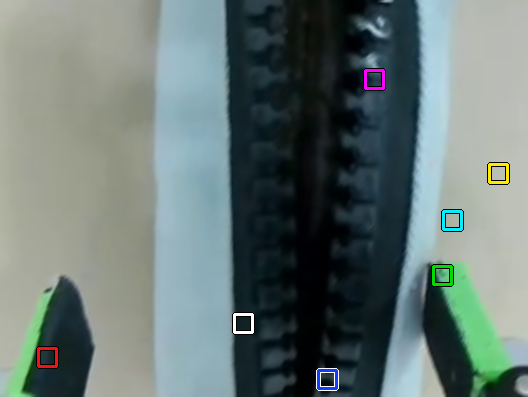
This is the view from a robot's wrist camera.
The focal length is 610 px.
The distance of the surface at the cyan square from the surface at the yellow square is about 2.5 cm.
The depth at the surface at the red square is 10.8 cm.
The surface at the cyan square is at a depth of 21.9 cm.
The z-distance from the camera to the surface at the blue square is 13.5 cm.
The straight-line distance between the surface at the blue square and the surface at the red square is 6.3 cm.
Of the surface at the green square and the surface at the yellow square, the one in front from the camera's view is the surface at the green square.
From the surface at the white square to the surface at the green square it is 4.6 cm.
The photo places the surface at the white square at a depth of 13.1 cm.
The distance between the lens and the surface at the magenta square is 11.6 cm.
